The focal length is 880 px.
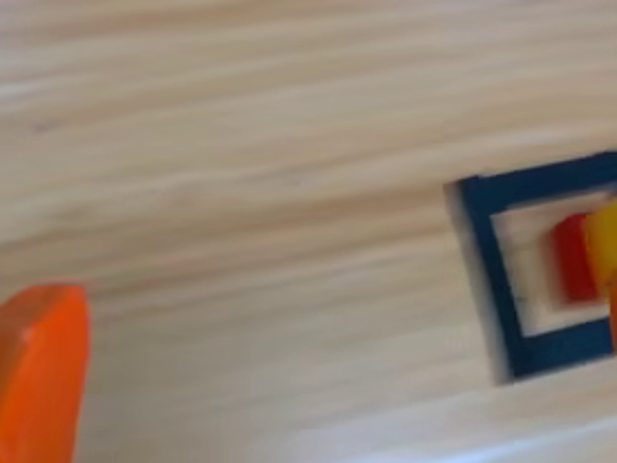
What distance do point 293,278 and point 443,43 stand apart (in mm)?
148

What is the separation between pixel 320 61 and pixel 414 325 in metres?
0.141

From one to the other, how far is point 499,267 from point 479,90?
0.305 ft

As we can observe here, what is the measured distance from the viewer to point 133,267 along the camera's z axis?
16.21 inches

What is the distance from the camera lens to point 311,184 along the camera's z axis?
43.2 centimetres

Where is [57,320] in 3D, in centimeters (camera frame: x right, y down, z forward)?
(-3.6, 1.3, 12.5)

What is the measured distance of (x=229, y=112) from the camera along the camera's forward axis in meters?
0.437

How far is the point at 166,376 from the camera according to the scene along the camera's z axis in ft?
1.313

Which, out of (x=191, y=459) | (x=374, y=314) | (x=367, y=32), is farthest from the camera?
(x=367, y=32)

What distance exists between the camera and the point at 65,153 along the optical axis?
0.422 meters

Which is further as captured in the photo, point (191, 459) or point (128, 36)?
point (128, 36)

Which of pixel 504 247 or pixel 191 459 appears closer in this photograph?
pixel 191 459

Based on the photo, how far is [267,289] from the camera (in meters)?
0.416

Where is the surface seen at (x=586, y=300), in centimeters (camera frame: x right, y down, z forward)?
(13.4, 3.4, 42.6)

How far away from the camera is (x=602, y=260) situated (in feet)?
1.295

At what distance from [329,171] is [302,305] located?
0.068m

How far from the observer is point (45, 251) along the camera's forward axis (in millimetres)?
409

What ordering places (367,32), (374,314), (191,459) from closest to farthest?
(191,459) < (374,314) < (367,32)

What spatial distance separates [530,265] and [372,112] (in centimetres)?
10.9

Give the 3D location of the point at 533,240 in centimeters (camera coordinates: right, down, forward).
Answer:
(11.1, 0.5, 43.8)

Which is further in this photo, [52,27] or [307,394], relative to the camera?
[52,27]

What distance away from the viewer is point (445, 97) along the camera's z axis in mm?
452

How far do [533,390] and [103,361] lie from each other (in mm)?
202
